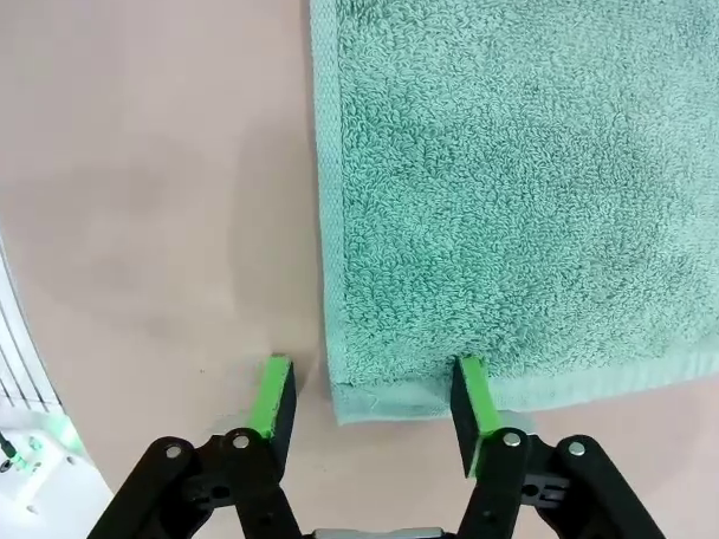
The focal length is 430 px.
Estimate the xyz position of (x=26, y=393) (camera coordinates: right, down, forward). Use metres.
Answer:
(-0.354, 0.130, 0.343)

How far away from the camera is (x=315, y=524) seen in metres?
0.191

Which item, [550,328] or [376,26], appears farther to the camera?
[550,328]

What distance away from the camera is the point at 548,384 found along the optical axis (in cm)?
15.6

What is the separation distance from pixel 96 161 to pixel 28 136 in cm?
3.4

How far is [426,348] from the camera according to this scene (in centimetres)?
14.7

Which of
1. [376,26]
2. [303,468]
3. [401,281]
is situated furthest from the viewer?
[303,468]

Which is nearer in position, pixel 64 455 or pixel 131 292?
pixel 131 292

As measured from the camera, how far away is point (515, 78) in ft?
0.369

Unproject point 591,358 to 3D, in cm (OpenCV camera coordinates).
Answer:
(9.3, 3.5, 15.1)

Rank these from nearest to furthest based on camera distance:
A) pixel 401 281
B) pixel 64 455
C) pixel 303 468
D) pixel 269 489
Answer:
pixel 269 489 < pixel 401 281 < pixel 303 468 < pixel 64 455

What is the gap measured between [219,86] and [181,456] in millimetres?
100

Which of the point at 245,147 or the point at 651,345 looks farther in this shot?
the point at 651,345

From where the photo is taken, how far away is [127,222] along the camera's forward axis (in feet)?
0.424

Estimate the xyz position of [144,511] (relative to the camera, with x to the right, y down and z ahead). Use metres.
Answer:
(-0.044, 0.049, 0.070)

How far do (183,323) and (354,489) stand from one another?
108 millimetres

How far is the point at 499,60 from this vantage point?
11.0 cm

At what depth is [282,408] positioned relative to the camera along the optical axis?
0.118 m

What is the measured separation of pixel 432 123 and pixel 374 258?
1.77 inches

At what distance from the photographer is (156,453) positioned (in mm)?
87

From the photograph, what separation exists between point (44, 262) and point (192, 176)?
0.076 meters

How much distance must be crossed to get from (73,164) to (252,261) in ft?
0.239

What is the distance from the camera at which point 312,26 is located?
10.6 cm
